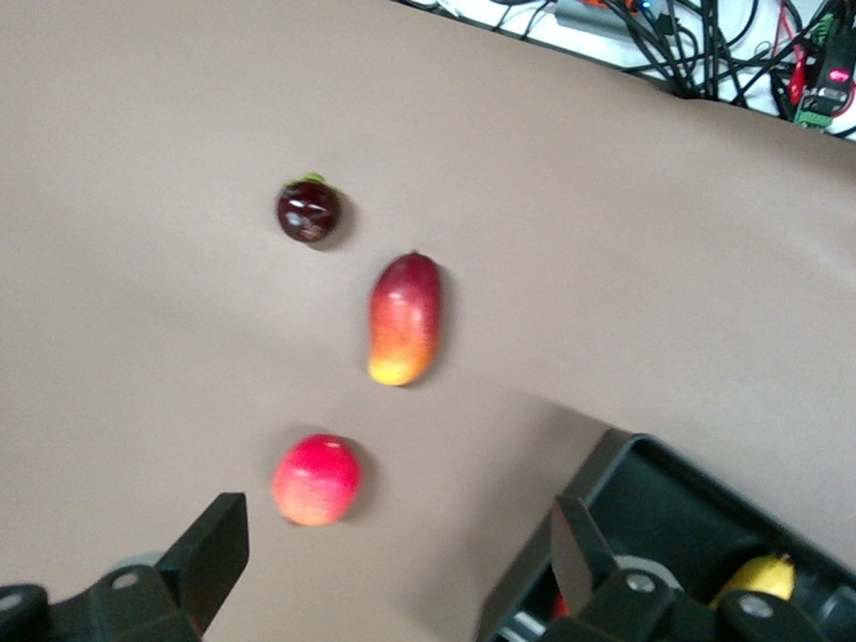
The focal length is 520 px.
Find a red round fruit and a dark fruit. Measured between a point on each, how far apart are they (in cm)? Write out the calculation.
Red round fruit: pixel (318, 479), depth ≈ 44.9 cm
Dark fruit: pixel (310, 211), depth ≈ 47.6 cm
Difference across the image ≈ 23.8 cm
Depth difference = 47.6 − 44.9 = 2.7 cm
Distance = √(difference across the image² + depth difference²) = √(23.8² + 2.7²) = 24.0 cm
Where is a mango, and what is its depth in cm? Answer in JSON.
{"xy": [404, 318], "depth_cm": 45.2}
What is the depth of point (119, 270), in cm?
55.0
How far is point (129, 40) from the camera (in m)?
0.555
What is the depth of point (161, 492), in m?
0.537
